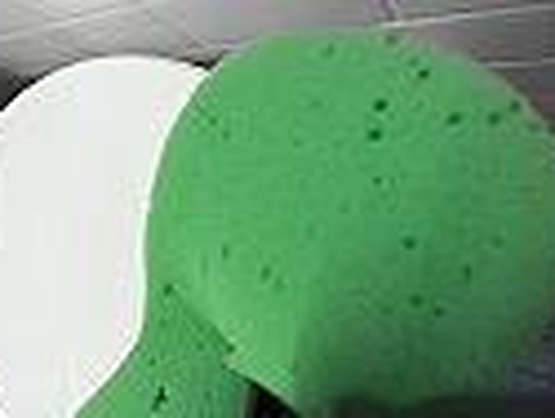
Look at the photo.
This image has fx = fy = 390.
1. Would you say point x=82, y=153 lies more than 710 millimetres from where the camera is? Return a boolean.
False
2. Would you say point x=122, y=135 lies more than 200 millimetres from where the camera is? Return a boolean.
True
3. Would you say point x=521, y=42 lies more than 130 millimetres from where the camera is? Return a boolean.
True
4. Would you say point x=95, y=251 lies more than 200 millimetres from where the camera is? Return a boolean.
True
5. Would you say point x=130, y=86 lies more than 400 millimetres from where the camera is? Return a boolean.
False
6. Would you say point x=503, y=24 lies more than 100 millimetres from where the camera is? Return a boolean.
True
